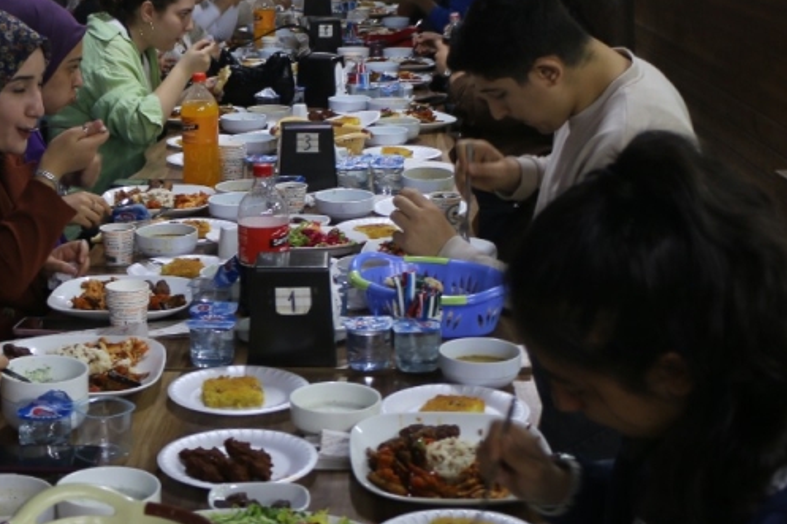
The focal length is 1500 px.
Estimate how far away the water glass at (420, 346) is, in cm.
263.5
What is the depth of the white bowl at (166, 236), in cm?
356.8
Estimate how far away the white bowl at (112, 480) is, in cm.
212.7
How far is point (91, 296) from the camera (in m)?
3.150
